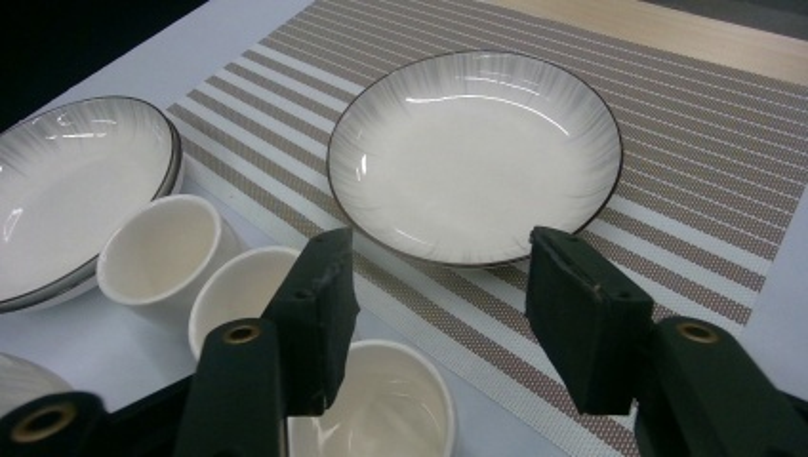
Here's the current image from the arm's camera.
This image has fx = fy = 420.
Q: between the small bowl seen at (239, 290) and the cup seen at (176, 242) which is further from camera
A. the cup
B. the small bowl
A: A.
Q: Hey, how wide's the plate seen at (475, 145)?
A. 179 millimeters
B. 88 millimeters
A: A.
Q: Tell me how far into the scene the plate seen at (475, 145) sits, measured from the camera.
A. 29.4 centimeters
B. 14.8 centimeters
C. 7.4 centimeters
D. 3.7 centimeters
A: A.
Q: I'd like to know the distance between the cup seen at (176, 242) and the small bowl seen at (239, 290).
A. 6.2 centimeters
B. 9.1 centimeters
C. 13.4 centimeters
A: A.
